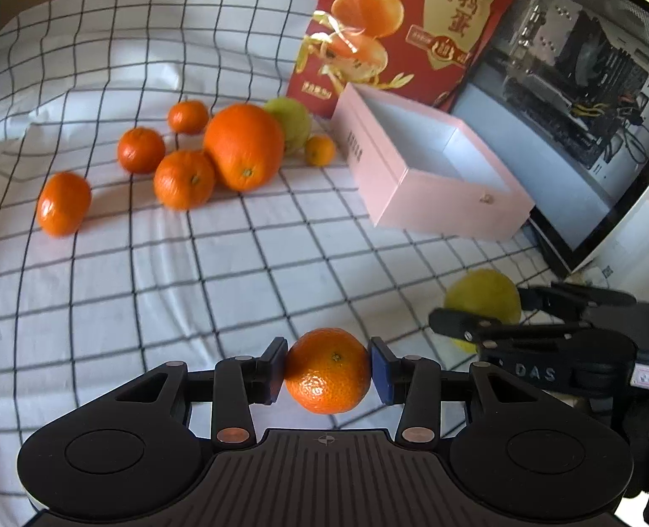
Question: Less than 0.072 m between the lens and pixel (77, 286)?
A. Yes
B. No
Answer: B.

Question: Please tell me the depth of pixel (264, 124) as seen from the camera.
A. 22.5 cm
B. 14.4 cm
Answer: A.

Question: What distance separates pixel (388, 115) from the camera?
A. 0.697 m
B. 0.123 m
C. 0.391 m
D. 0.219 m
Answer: C.

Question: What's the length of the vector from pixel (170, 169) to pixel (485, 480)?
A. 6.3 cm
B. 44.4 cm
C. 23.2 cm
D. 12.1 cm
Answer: C.

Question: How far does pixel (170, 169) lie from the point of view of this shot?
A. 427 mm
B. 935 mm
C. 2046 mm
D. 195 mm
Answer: D.

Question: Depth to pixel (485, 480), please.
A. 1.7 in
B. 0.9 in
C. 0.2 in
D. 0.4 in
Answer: A.

